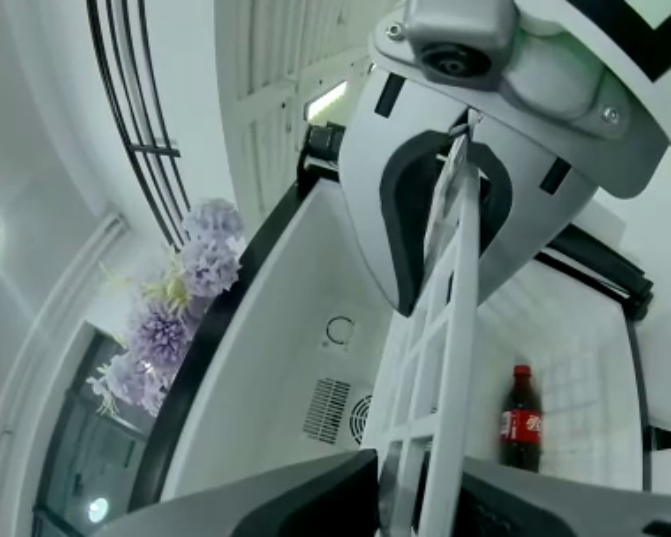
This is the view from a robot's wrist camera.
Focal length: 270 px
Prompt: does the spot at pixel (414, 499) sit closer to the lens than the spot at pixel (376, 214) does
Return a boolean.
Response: True

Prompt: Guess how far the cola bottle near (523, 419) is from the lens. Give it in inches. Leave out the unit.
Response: 10.6

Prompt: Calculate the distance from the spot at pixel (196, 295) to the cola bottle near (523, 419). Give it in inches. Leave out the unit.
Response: 16.3

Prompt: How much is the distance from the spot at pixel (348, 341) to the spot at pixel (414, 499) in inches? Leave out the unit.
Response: 13.0

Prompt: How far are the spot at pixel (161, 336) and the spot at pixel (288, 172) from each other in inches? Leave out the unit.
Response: 133.5

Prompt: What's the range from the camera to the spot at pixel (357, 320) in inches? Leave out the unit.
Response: 16.3

